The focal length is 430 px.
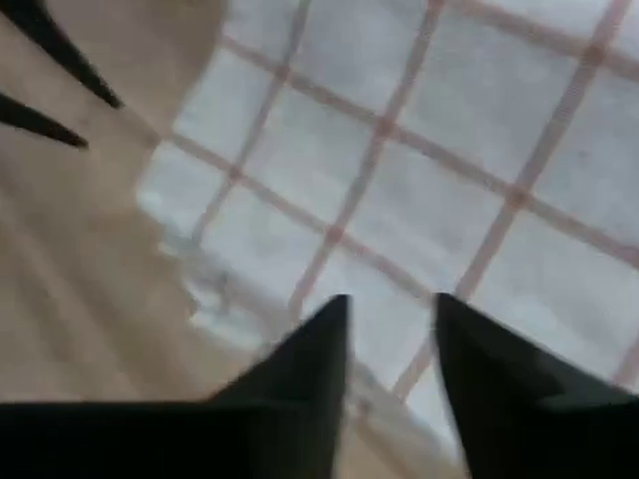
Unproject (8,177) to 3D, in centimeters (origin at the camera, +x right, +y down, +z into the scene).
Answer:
(-25.6, -5.1, 37.7)

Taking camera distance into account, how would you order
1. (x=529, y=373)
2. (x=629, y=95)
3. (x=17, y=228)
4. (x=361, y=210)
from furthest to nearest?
(x=17, y=228) → (x=361, y=210) → (x=629, y=95) → (x=529, y=373)

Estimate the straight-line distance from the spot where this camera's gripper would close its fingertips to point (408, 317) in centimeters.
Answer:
10.3

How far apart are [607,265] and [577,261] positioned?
1.1cm

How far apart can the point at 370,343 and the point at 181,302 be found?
0.13 meters

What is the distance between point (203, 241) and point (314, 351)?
0.697 feet

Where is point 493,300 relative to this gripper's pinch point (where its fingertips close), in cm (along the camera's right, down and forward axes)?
(5.9, 0.8, 8.1)

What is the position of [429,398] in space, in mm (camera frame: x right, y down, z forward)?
(52, 75, 198)

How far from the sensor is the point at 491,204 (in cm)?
19.2

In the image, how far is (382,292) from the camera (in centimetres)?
21.4

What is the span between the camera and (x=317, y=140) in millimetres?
238

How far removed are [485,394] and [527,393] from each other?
0.049 ft

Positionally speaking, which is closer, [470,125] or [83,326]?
[470,125]

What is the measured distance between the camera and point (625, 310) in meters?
0.16

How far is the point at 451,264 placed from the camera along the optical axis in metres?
0.20

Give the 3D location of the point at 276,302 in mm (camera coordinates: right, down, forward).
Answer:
(-23, 35, 243)

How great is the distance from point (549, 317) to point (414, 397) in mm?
72

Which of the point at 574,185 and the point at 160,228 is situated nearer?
the point at 574,185

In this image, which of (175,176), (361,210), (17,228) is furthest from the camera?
(17,228)

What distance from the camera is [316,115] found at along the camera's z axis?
24.0 cm

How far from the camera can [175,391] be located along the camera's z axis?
0.893 feet

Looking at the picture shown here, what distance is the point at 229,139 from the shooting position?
0.879 feet

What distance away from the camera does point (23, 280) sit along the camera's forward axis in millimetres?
356

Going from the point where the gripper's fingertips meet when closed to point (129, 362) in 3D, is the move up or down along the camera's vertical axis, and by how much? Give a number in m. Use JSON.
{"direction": "down", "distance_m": 0.062}

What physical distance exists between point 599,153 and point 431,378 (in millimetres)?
124

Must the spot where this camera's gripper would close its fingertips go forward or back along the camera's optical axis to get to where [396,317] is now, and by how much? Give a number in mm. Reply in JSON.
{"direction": "forward", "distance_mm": 102}

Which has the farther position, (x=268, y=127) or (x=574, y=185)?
(x=268, y=127)
